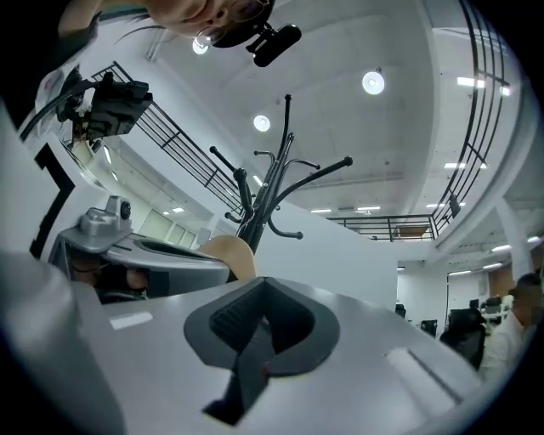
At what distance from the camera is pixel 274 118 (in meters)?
3.591

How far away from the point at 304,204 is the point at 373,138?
13.660 feet

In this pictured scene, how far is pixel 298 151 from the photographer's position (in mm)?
4554

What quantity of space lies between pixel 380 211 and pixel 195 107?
27.293 ft

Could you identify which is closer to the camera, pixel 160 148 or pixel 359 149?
pixel 160 148

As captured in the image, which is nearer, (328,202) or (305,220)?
(305,220)

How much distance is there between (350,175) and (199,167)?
5.475 meters

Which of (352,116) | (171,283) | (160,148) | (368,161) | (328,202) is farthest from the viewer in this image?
(328,202)

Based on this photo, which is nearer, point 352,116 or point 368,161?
point 352,116

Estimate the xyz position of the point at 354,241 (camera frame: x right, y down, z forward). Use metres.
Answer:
(1.458, 0.464, 1.997)

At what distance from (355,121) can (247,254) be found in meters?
4.957

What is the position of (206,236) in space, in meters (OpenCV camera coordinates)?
(-1.411, 0.462, 2.582)

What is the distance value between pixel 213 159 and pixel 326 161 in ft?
13.467

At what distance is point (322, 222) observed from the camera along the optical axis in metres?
2.524

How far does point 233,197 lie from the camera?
13.266 feet

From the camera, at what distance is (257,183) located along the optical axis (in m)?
5.347

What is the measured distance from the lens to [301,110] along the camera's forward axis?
3.362 metres

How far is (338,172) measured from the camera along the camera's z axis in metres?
4.824

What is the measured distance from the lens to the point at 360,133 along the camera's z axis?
3.309 m

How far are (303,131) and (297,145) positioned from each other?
57.4cm

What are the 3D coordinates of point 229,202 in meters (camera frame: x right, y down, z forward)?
(-1.377, -0.419, 4.129)

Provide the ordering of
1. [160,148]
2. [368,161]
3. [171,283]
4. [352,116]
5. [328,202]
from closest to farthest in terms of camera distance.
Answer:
[171,283] < [160,148] < [352,116] < [368,161] < [328,202]

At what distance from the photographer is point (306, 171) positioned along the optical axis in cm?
505.8
